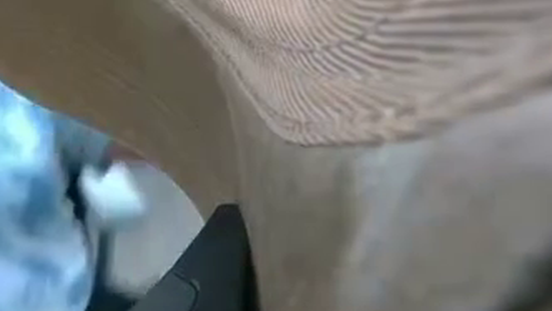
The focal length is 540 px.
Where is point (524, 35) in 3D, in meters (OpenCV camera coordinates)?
(0.026, -0.013, 0.060)

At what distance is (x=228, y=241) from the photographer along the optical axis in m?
0.086

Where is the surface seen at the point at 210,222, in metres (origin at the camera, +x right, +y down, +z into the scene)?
(-0.012, 0.012, 0.096)

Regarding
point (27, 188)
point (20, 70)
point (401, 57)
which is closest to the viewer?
point (401, 57)

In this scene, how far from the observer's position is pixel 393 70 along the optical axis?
0.073 meters

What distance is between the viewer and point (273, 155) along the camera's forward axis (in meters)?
0.084

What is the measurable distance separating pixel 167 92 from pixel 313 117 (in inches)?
1.59

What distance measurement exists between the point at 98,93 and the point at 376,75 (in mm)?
67

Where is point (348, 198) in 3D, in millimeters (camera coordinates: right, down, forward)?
(9, 5, 71)

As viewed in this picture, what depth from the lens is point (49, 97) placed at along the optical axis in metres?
0.121

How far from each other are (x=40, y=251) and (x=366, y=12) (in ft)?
2.238

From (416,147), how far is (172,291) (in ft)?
0.113

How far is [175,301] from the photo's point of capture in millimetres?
65

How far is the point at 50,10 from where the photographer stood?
0.359 feet

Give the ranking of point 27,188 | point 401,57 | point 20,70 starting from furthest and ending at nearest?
1. point 27,188
2. point 20,70
3. point 401,57

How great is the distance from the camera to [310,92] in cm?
8.3

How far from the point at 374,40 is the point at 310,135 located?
0.053 ft

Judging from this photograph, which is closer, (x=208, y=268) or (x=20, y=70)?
(x=208, y=268)

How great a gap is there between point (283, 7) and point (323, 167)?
33 mm

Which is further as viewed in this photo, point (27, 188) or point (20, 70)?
point (27, 188)

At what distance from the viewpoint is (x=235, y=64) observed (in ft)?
0.308

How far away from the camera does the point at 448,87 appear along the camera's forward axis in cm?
6.5
